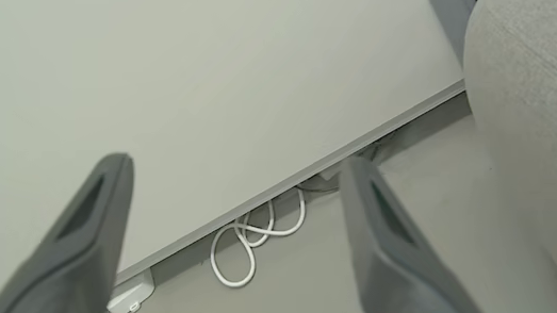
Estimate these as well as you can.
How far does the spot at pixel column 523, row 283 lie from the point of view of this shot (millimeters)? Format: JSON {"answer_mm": 611}
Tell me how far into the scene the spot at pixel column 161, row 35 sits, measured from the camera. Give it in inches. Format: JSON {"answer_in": 27.6}
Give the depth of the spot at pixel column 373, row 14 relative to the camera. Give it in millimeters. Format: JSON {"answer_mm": 729}
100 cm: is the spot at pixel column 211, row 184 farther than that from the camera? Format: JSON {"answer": false}
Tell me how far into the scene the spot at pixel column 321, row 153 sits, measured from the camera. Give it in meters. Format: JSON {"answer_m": 0.843}
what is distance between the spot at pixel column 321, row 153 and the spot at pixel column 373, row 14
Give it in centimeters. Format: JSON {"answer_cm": 23.4}
